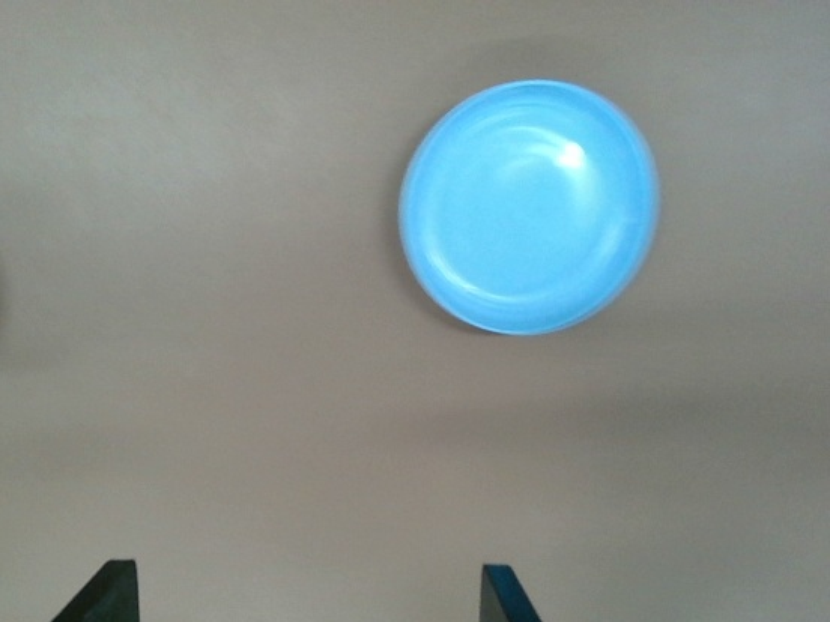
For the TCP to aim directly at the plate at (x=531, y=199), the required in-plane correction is 162 mm to the right and 158 mm up.
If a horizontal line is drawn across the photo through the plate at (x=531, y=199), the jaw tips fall below it.
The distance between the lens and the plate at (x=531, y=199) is 481 mm.
